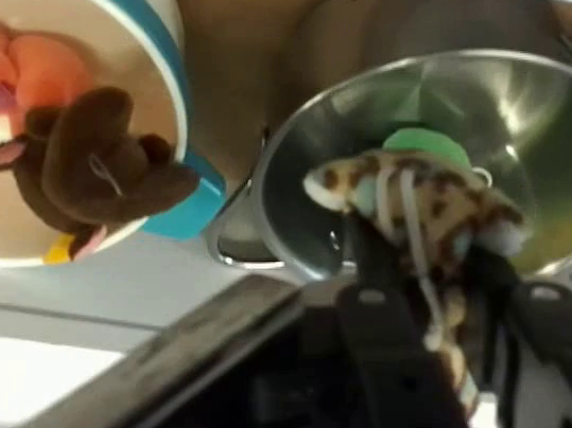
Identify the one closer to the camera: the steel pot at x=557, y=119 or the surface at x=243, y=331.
The surface at x=243, y=331.
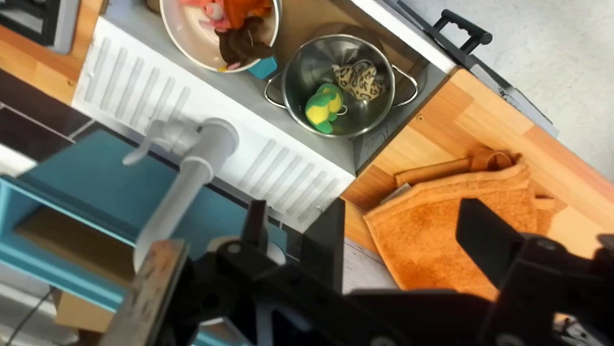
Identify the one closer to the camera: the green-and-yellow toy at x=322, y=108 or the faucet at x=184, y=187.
The faucet.
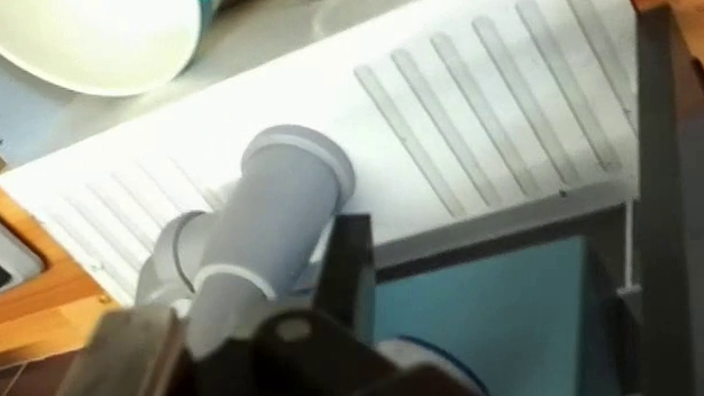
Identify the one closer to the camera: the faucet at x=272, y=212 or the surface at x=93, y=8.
The faucet at x=272, y=212.
